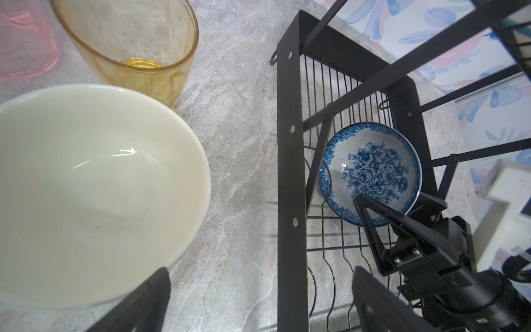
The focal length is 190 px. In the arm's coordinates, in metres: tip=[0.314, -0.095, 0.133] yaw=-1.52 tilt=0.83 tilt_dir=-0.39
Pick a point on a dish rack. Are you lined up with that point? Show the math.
Dish rack: pixel (289, 172)
Where the gripper would land, going straight down: (211, 250)
Gap right in the picture ≈ 0.071 m
Gap up in the picture ≈ 0.077 m
Picture right, in the arm's axes = (cos(yaw), sin(yaw)) = (cos(-1.52), sin(-1.52)) = (0.051, -0.999)
Picture up, in the arm's axes = (-sin(yaw), cos(yaw)) = (0.999, 0.051)
Move = gap right × picture right + gap up × picture up = 0.071 × (0.051, -0.999) + 0.077 × (0.999, 0.051) = (0.081, -0.067) m
Goal = tip + move = (0.314, -0.095) + (0.081, -0.067) = (0.395, -0.162) m
Length of the move = √(0.081² + (-0.067)²) = 0.105 m
Lined up (within 0.02 m)? 0.105 ≥ 0.02, so no
